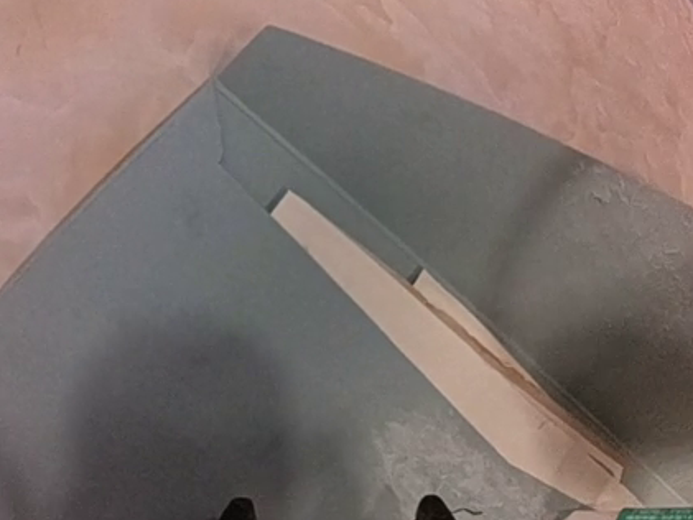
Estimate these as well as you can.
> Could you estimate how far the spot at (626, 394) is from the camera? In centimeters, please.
14.6 centimeters from the camera.
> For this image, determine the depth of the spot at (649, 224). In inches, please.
5.0 inches or so.
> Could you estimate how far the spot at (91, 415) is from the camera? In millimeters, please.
Close to 91 millimeters.
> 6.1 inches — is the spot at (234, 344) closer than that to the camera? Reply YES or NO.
YES
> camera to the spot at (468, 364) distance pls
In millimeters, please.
Estimated at 132 millimeters.
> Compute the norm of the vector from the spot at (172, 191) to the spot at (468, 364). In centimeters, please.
They're about 7.6 centimeters apart.
